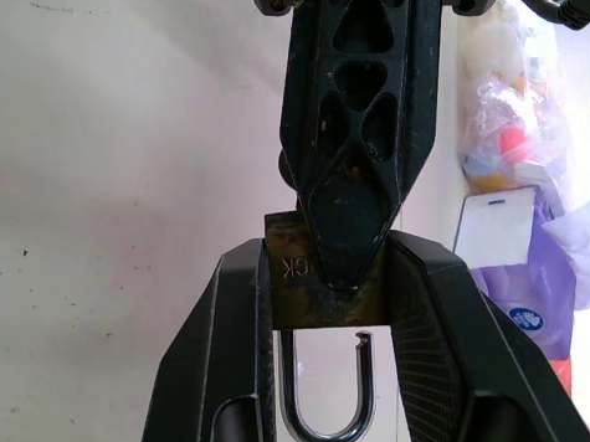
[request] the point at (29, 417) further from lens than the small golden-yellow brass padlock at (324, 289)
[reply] Yep.
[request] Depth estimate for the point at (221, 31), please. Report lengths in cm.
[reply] ~21.1 centimeters.
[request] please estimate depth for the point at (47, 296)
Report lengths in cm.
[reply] ~12.8 centimeters.
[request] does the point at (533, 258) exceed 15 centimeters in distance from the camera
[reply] Yep.
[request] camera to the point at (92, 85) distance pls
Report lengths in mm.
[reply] ~152 millimeters.
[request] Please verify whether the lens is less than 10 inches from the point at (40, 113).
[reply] Yep.
